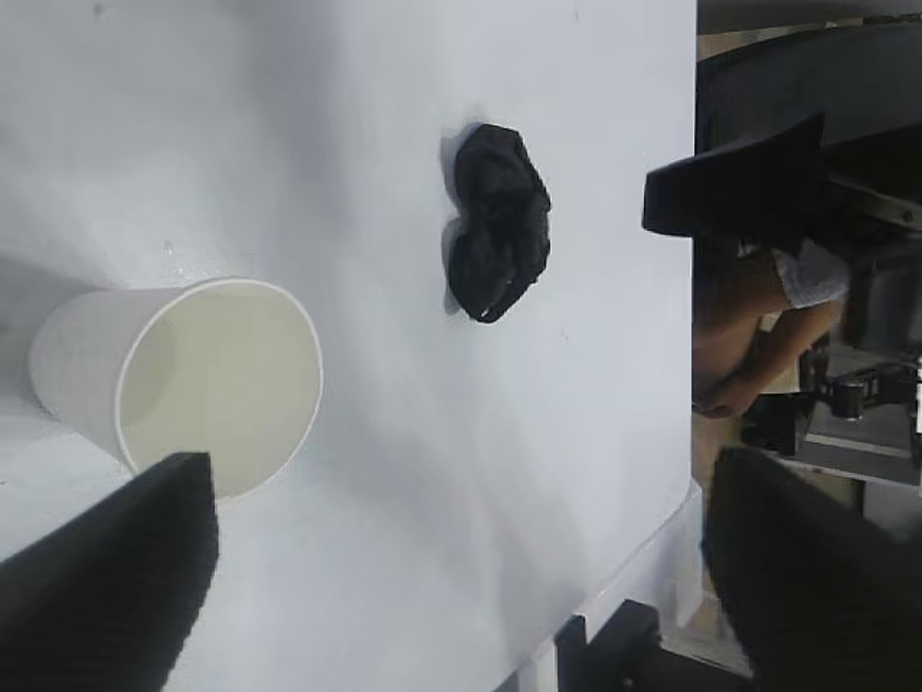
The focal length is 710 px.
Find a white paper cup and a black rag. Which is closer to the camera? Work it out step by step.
White paper cup: pixel (209, 366), depth ≈ 27.5 cm
Black rag: pixel (500, 251), depth ≈ 41.7 cm
Depths: 27.5 < 41.7
Answer: white paper cup
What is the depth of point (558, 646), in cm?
61.0
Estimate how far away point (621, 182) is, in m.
0.605
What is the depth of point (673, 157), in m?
0.689
